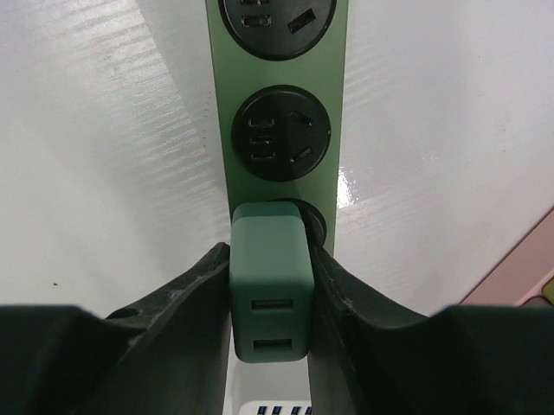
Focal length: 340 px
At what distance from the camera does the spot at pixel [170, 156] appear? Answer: 15.5 centimetres
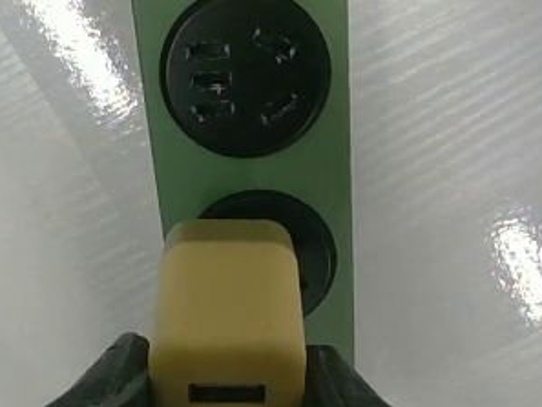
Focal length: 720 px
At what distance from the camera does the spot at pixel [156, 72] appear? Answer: 15.8 centimetres
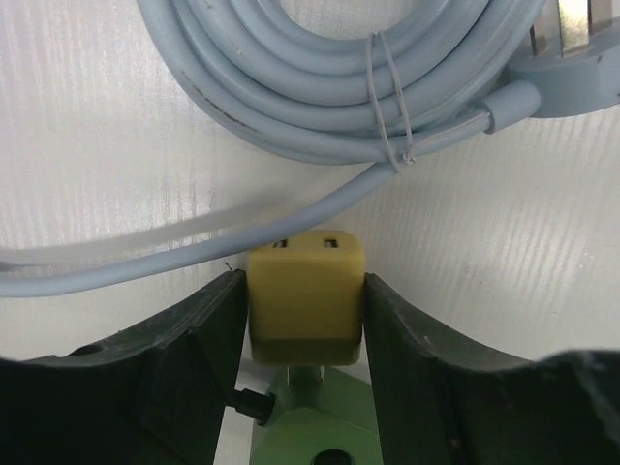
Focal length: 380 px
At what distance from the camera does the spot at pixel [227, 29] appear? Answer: 9.1 centimetres
